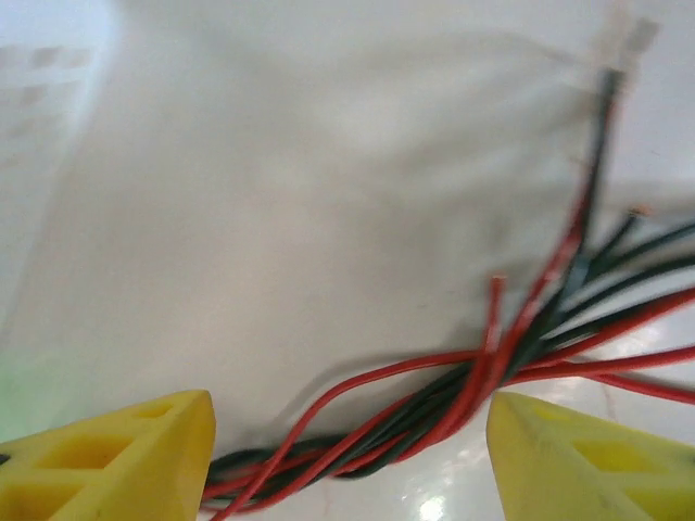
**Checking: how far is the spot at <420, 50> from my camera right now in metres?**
0.112 m

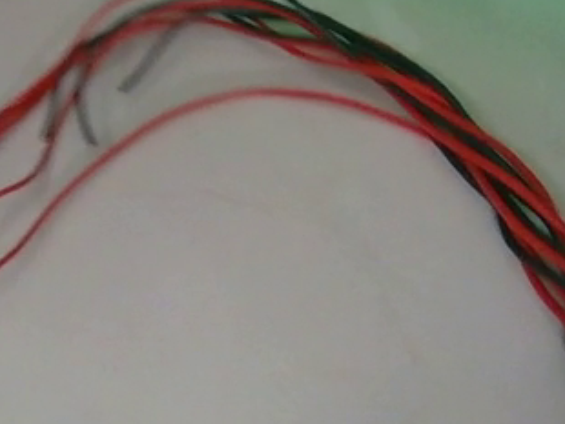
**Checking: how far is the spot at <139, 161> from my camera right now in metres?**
0.329 m

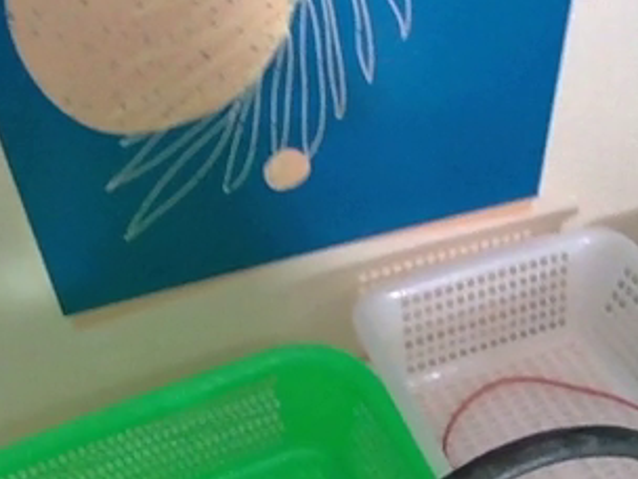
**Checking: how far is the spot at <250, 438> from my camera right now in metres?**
0.659 m

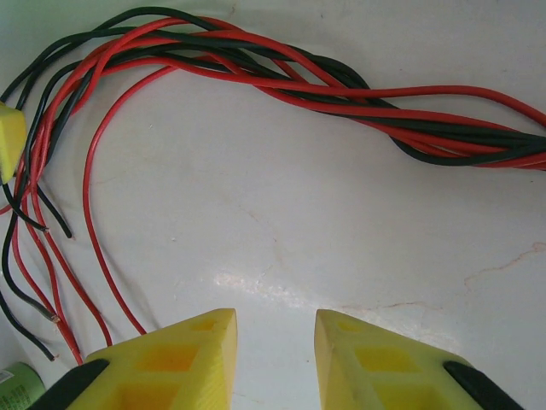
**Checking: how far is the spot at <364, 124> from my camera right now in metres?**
0.142 m

